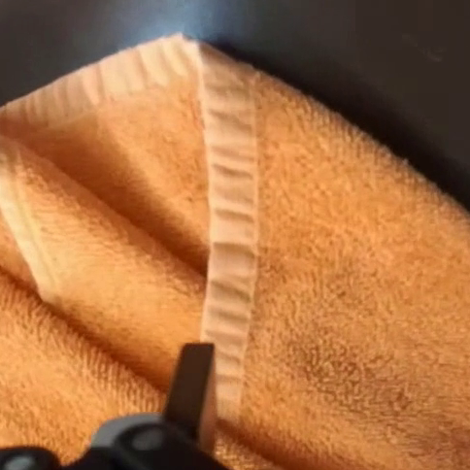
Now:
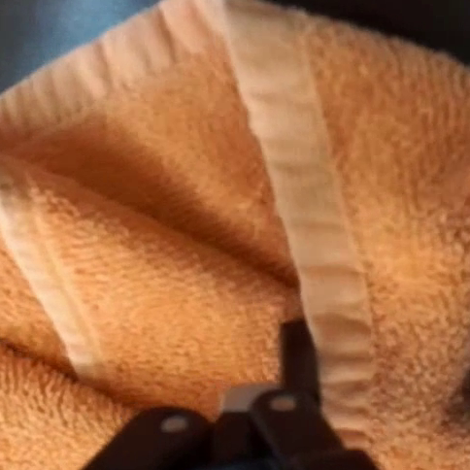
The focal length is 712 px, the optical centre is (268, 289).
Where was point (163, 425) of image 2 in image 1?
on the gripper
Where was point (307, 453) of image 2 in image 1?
on the gripper
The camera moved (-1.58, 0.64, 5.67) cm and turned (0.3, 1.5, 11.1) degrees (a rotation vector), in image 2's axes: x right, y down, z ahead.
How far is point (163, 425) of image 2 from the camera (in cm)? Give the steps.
Same point in image 1: it moves with the camera, so can't triangulate
Depth ≈ 11.6 cm
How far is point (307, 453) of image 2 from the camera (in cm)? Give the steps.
Same point in image 1: it moves with the camera, so can't triangulate
Depth ≈ 10.4 cm
